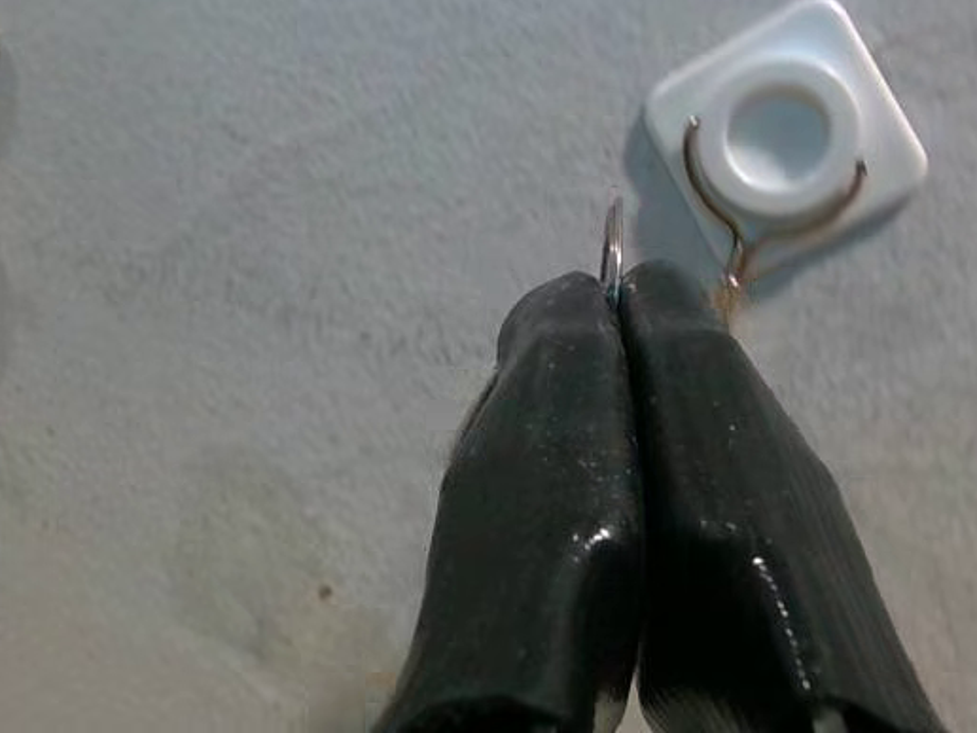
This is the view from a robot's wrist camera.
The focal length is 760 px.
**Question:** Planning a pinch grasp on the white square wall hook at 794,103: how wide is it (centimetres)? Answer in JSON.
**Answer:** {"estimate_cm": 4.2}

**Question:** Tell me the distance between the camera and the white square wall hook at 794,103. Report lengths in centimetres. Answer in JSON.
**Answer:** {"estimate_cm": 14.0}

